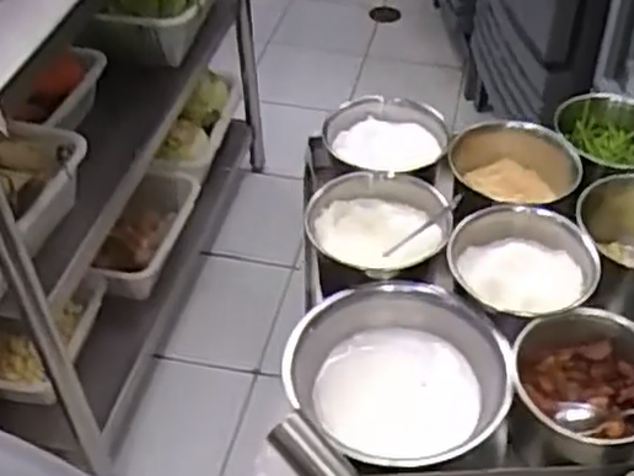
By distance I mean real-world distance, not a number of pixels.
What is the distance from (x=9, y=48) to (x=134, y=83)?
14.07 inches

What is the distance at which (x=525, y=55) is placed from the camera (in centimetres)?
197.9

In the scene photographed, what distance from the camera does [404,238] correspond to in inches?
28.68

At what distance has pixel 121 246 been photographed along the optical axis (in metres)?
1.579

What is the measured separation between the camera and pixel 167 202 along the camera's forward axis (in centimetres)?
165.4

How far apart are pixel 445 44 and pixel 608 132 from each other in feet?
4.708

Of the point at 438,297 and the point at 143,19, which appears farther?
the point at 143,19

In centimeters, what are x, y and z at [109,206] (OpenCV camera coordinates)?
(-34.1, -5.3, 143.5)

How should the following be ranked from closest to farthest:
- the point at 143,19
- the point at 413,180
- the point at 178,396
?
1. the point at 413,180
2. the point at 143,19
3. the point at 178,396

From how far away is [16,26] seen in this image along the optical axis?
105.8 centimetres

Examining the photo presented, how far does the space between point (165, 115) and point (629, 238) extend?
2.902 ft

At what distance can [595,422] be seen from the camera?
0.611 meters

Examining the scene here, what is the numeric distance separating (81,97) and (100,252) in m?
0.281

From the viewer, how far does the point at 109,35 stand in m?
1.398

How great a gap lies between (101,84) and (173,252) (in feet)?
1.094

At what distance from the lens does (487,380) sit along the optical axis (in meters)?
0.658

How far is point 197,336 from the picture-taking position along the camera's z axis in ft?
5.574

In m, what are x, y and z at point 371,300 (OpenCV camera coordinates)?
(0.045, 0.052, 0.688)

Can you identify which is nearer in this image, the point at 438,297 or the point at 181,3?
the point at 438,297

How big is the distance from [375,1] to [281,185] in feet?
2.429

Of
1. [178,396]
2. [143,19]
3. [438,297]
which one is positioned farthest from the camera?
[178,396]

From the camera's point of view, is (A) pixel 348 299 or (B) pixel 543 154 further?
(B) pixel 543 154

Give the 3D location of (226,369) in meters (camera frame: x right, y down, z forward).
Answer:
(-0.175, 0.258, 1.667)
